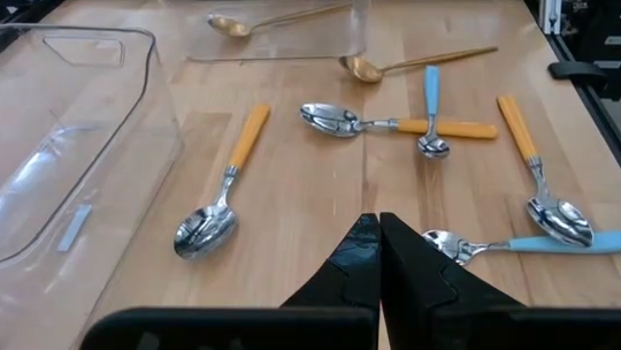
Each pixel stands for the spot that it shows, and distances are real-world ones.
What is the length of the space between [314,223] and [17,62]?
469 millimetres

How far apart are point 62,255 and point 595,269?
15.86 inches

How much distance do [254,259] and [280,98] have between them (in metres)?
0.200

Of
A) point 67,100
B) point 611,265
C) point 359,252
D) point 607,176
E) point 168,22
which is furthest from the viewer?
point 168,22

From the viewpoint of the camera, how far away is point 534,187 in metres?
0.310

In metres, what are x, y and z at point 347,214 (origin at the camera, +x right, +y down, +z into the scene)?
(0.031, 0.033, 0.307)

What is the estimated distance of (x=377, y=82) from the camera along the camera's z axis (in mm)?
425

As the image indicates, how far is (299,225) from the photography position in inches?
11.96

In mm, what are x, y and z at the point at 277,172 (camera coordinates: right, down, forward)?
(-29, -3, 345)

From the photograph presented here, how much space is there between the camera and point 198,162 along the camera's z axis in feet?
1.178

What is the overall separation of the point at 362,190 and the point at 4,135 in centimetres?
37.7

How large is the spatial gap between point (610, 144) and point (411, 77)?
8.30 inches

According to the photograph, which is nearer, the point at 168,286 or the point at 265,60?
the point at 168,286

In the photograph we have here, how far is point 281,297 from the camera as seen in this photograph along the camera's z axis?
0.265 metres

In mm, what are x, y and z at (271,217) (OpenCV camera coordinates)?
(-31, 35, 311)

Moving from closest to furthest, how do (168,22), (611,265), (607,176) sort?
(611,265), (607,176), (168,22)

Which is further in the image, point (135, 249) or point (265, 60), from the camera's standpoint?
point (265, 60)

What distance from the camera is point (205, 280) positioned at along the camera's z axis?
10.95 inches

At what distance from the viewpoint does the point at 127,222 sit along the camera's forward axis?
319 millimetres

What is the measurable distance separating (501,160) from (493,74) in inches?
5.69

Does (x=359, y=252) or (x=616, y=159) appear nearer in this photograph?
(x=359, y=252)

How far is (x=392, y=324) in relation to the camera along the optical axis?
82 millimetres

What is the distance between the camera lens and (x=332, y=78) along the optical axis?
1.430ft
